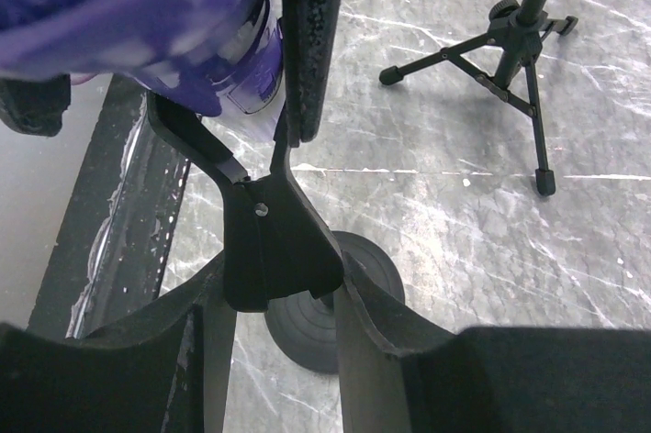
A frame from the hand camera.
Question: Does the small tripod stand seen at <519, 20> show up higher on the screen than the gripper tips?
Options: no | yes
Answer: yes

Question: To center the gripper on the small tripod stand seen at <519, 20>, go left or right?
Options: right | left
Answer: right

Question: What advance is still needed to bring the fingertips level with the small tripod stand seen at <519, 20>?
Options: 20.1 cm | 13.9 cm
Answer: 20.1 cm

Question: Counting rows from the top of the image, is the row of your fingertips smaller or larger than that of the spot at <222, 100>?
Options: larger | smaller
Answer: larger

